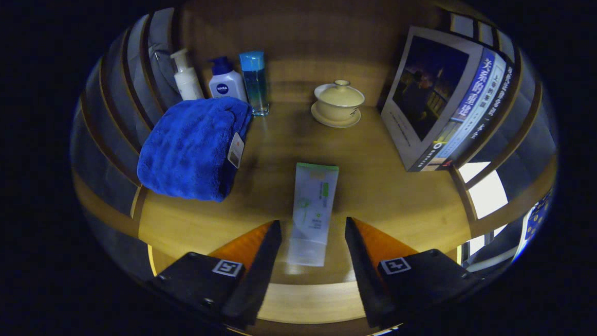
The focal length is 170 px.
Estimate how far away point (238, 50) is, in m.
0.25
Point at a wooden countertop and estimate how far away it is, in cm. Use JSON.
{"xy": [392, 202], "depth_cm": 22.9}
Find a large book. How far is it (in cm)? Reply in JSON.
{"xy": [432, 96], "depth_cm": 18.4}
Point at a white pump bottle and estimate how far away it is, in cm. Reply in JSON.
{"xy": [186, 77], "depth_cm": 23.0}
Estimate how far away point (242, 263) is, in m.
0.07
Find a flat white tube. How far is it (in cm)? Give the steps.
Position in the image: (313, 211)
Edges: (292, 213), (330, 217)
Span in pixels = sqrt((330 - 292)^2 + (217 - 213)^2) = 38 px
Physical span: about 5.2 cm
Distance = focal length * physical span / span in pixels = 170 * 5.2 / 38 = 23.3 cm
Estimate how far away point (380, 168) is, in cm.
26.9
